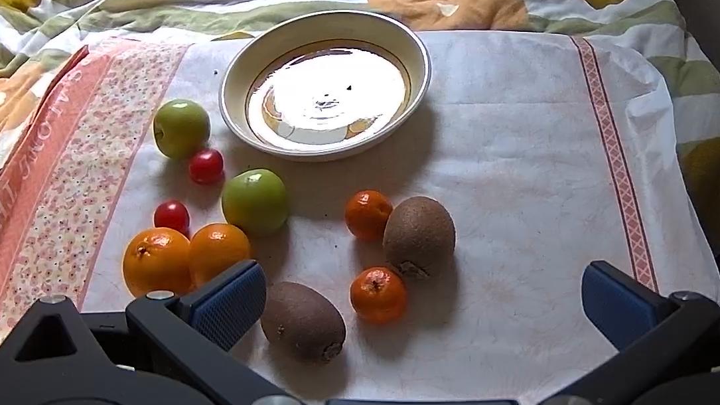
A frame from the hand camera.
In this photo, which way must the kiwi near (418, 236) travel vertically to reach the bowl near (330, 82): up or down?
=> up
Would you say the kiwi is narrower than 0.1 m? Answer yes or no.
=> yes
